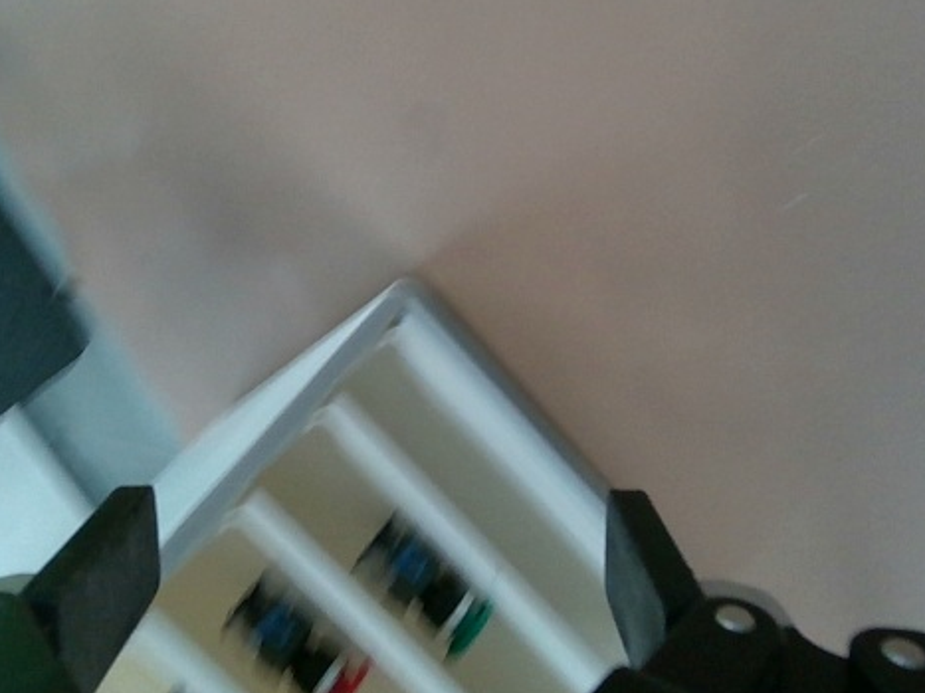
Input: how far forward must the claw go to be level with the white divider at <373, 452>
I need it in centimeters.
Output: 23.6 cm
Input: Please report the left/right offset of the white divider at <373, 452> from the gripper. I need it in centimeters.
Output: left by 2.0 cm
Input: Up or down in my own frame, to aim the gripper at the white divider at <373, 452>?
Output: down
